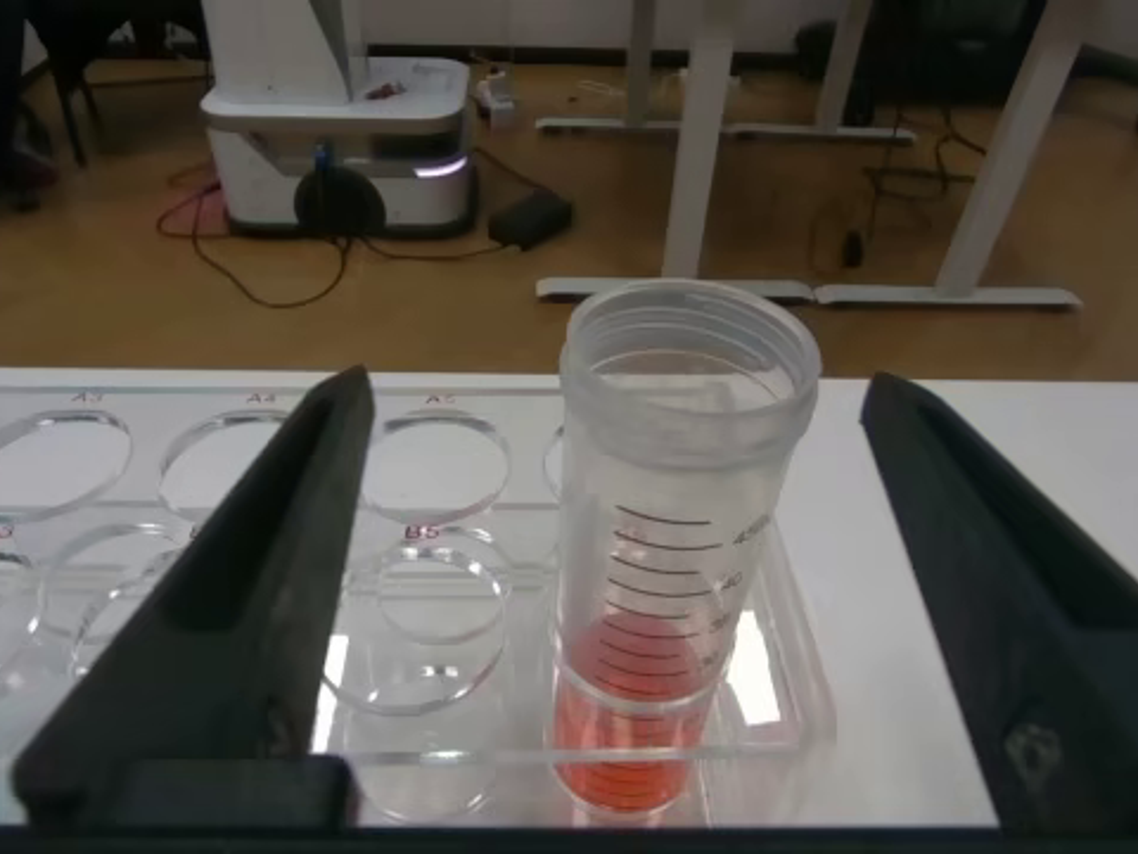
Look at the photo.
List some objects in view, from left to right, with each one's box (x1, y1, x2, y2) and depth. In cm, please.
white mobile robot base: [202, 0, 477, 237], 164.8 cm
black power adapter: [488, 187, 574, 251], 180.4 cm
clear plastic tube: [552, 280, 820, 814], 8.6 cm

